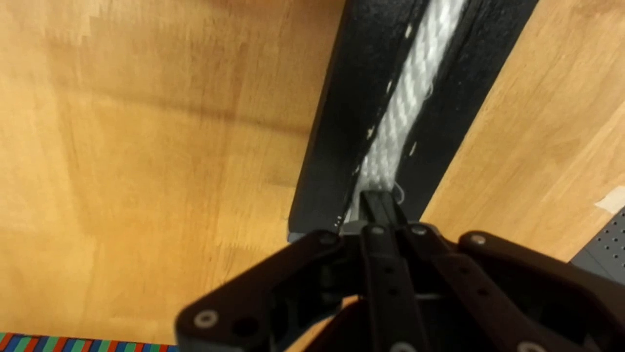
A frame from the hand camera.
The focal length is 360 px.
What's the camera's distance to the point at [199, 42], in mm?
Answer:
185 mm
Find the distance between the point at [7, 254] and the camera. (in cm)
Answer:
26.0 cm
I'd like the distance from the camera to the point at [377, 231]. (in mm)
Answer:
126 mm
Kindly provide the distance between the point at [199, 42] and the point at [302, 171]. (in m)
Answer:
0.086 m
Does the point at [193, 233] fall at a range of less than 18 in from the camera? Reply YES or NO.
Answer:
YES
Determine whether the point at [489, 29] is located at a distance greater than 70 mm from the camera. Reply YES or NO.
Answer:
YES
